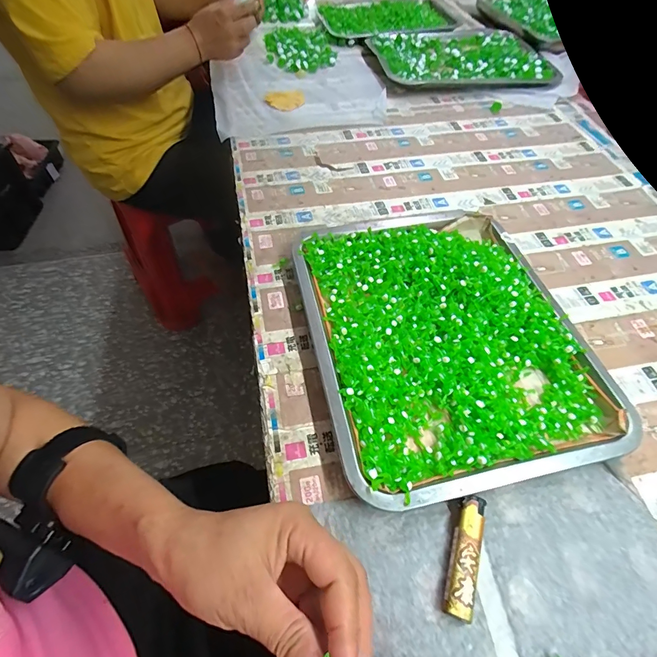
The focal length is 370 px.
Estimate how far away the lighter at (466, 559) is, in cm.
27.3
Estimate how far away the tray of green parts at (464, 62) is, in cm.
76.5
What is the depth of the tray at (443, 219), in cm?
37.9
